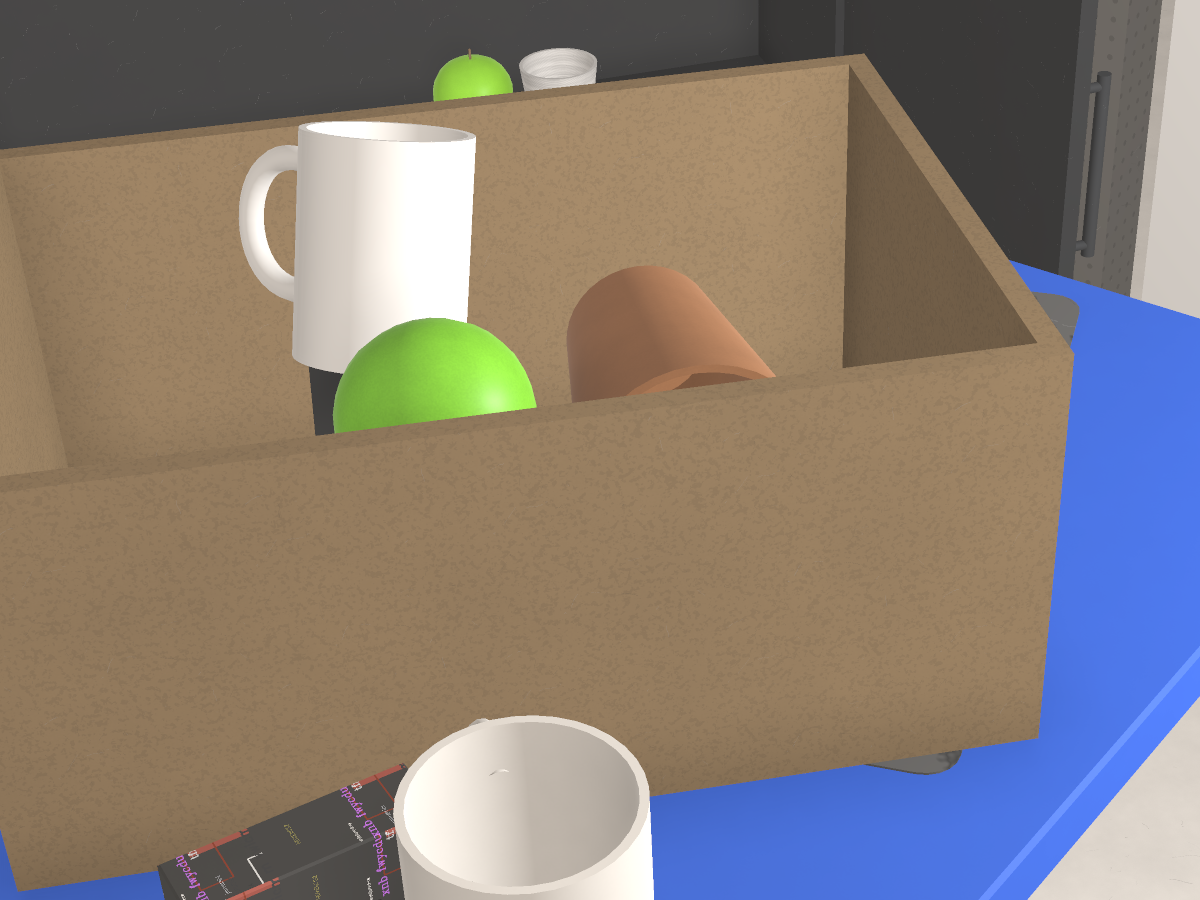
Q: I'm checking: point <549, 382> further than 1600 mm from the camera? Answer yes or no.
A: No.
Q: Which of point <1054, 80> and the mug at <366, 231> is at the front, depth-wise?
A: The mug at <366, 231>.
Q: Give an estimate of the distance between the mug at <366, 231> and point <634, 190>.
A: 177 mm.
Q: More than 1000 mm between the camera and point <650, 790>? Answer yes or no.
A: No.
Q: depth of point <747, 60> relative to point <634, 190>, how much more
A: 1269 mm.
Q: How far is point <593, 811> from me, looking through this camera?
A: 651 mm.
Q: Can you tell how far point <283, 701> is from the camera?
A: 718 mm.
